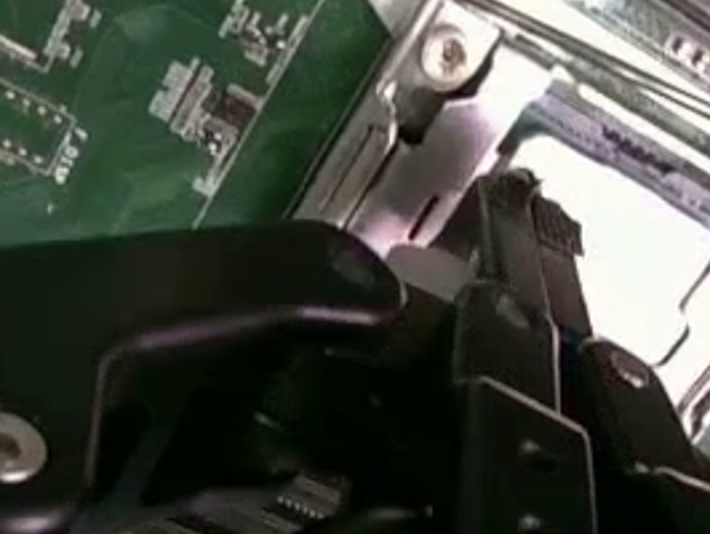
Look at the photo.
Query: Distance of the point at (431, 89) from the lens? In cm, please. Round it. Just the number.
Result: 16
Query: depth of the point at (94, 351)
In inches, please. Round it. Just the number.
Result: 3
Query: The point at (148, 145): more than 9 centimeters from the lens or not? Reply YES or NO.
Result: YES
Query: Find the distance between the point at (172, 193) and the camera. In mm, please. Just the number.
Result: 170
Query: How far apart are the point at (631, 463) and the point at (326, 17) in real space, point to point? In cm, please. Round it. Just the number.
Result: 8
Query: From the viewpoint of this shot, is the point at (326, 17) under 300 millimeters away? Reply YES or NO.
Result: YES
